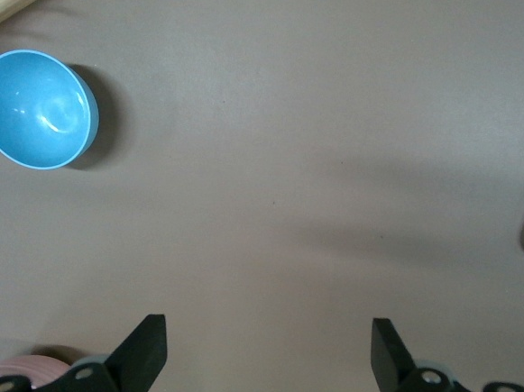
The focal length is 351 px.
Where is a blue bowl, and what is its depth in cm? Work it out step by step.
Position in the image: (40, 108)
Edges: (49, 56), (49, 168)
Apparent span = 168 − 56 = 112 px
Real span ≈ 13.1 cm
Depth = focal length × real span / apparent span = 351 × 13.1 / 112 = 41.1 cm
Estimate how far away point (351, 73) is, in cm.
43.8
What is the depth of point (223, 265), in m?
0.499
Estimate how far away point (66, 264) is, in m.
0.505
